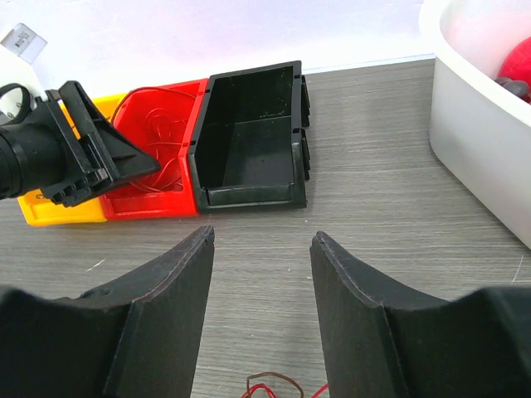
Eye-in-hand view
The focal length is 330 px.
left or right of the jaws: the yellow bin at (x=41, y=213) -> Left.
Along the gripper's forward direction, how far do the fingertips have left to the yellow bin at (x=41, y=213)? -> 0.162 m.
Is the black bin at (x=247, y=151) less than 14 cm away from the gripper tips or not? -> Nope.
